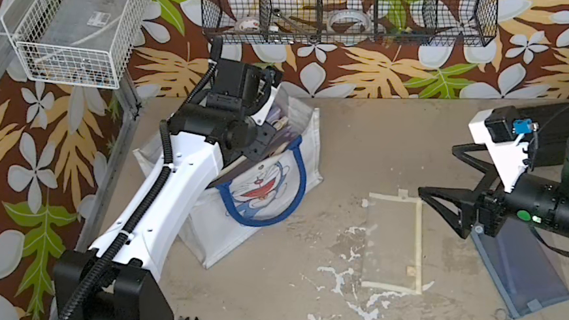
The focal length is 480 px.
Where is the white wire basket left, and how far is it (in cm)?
(81, 16), 88.1 cm
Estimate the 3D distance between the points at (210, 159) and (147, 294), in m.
0.173
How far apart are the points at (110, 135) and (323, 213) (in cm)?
58.1
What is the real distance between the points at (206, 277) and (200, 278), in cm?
1.3
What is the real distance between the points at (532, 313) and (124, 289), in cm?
73.0
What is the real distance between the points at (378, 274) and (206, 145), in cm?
50.7
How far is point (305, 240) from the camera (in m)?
0.985
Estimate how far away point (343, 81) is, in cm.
124.1
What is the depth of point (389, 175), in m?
1.094
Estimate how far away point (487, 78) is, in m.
1.222
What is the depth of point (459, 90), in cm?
125.4
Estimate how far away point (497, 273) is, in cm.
93.3
